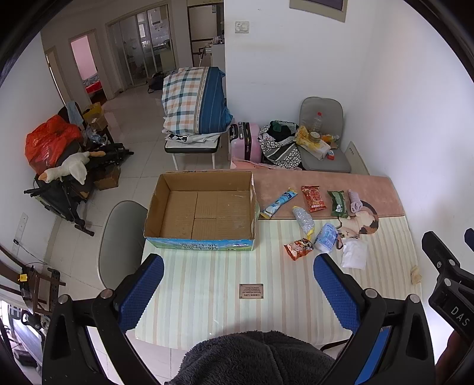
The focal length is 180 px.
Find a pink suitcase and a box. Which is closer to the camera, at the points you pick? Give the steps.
Pink suitcase: at (242, 133), depth ~ 128.2 cm
Box: at (106, 179), depth ~ 155.0 cm
Comparison: 128.2 < 155.0
Closer: pink suitcase
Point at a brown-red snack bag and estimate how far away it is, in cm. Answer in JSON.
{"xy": [311, 191], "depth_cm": 70.4}
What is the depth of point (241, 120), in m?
1.401
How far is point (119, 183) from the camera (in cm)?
165.9
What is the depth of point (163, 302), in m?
0.478
